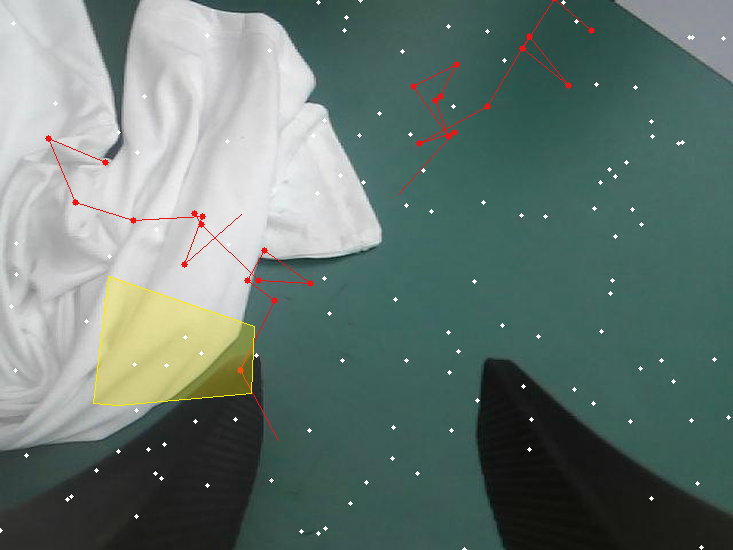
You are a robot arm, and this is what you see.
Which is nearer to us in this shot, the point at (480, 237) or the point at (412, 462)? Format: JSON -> {"answer": "point at (412, 462)"}
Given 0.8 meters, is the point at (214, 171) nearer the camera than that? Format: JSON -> {"answer": true}
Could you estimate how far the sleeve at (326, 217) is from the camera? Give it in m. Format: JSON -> {"answer_m": 0.397}
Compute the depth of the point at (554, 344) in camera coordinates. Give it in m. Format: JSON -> {"answer_m": 0.422}
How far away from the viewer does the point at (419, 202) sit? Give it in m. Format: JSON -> {"answer_m": 0.429}
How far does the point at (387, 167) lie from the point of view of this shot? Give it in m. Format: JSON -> {"answer_m": 0.431}
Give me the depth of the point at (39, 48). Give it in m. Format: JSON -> {"answer_m": 0.369}
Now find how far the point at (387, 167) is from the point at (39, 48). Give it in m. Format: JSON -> {"answer_m": 0.245}
